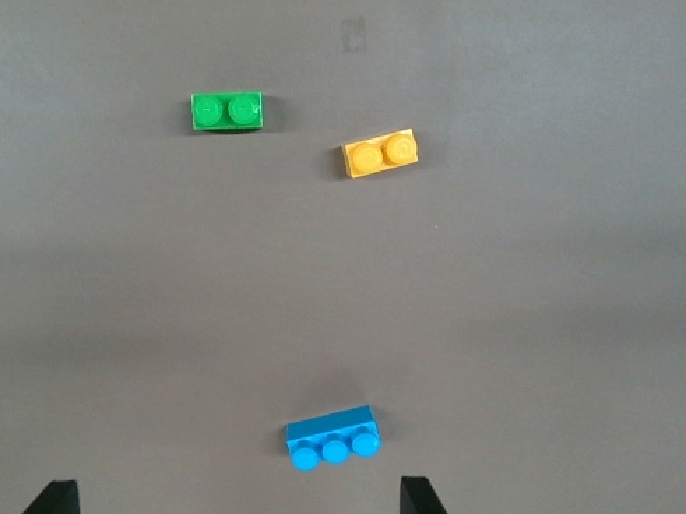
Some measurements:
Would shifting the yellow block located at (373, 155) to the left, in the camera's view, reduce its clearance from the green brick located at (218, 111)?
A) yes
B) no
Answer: A
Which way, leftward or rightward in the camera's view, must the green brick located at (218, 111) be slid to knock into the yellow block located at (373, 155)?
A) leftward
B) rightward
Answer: B
